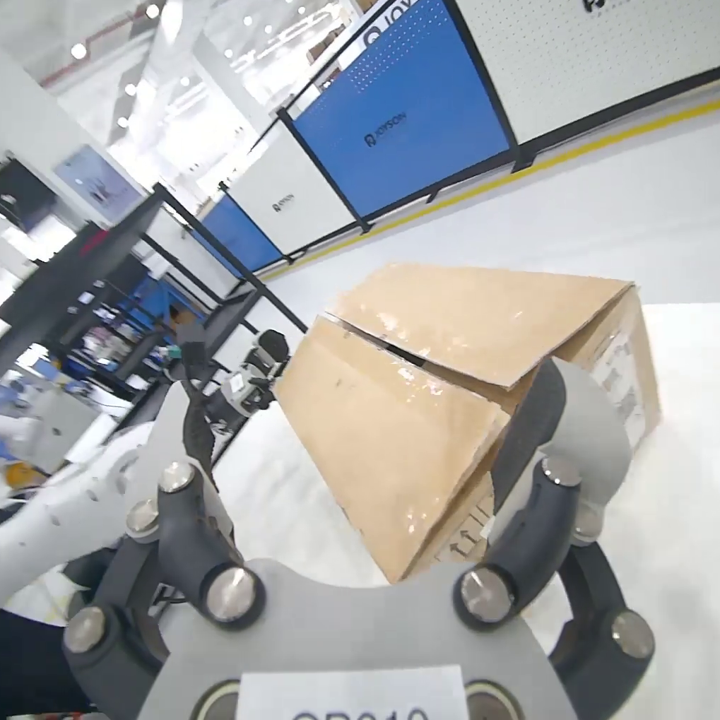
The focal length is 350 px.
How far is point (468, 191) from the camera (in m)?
2.387
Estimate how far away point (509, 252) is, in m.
1.663
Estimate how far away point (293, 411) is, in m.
0.398
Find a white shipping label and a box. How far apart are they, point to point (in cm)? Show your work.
White shipping label: pixel (615, 369), depth ≈ 24.0 cm
Box: pixel (402, 389), depth ≈ 28.7 cm
Gap in the image plane ≈ 15.0 cm
Depth gap = 28.7 - 24.0 = 4.7 cm
Distance = √(gap in the image plane² + depth gap²) = √(15.0² + 4.7²) = 15.7 cm
